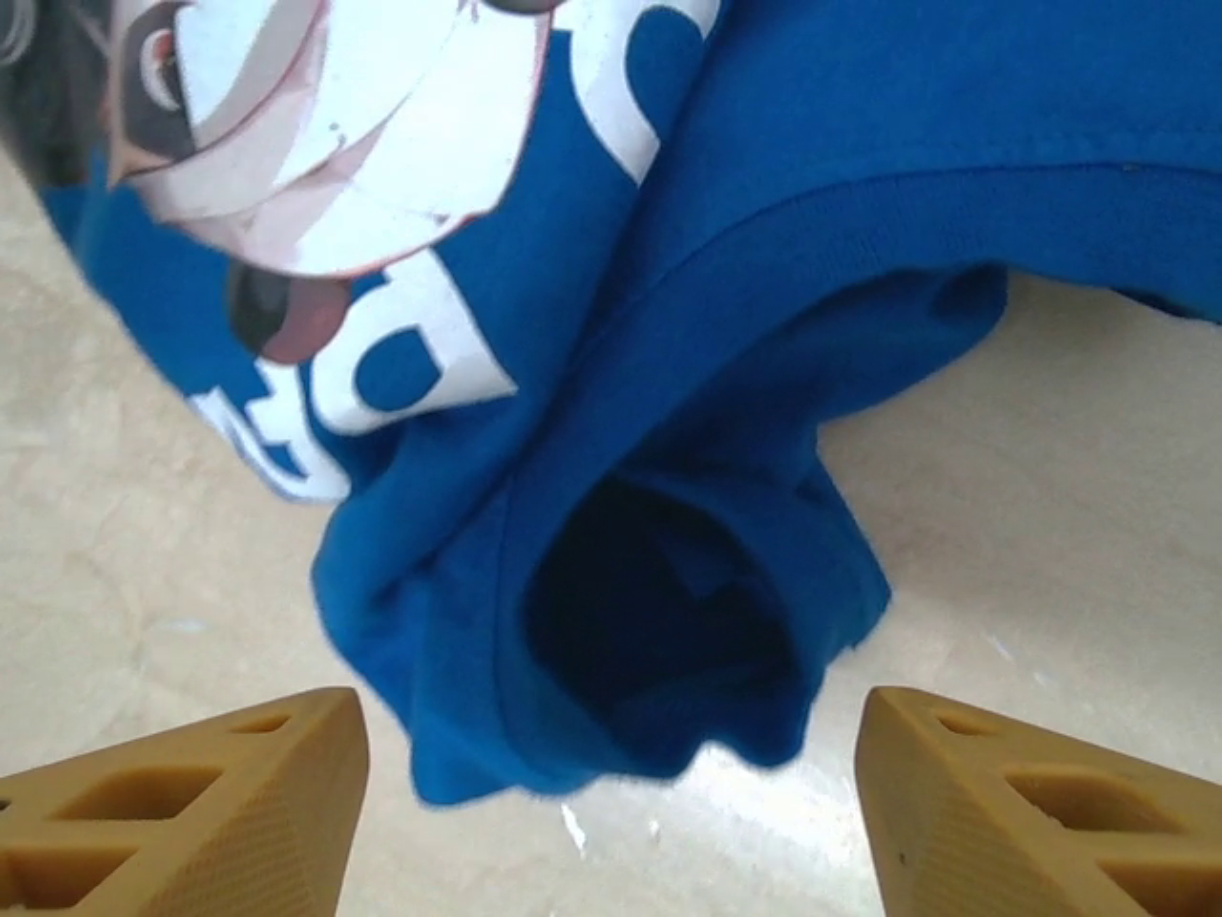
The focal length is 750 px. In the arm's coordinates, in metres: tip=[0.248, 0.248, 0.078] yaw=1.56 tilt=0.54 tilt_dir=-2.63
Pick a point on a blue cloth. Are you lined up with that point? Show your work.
Blue cloth: at (596, 572)
Where the gripper would land: (690, 630)
Error right in the image ≈ -0.017 m
Error up in the image ≈ 0.011 m
Image right, in the arm's axes = (cos(yaw), sin(yaw)) = (cos(1.56), sin(1.56)) = (0.011, 1.000)
Image up, in the arm's axes = (-sin(yaw), cos(yaw)) = (-1.000, 0.011)
Move = error right * image right + error up * image up = -0.017 * (0.011, 1.000) + 0.011 * (-1.000, 0.011) = (-0.011, -0.017) m
Goal = tip + move = (0.248, 0.248) + (-0.011, -0.017) = (0.237, 0.231) m
Length of the move = sqrt((-0.011)^2 + (-0.017)^2) = 0.02025 m
Lined up (within 0.02 m)? 0.02025 >= 0.02, so no
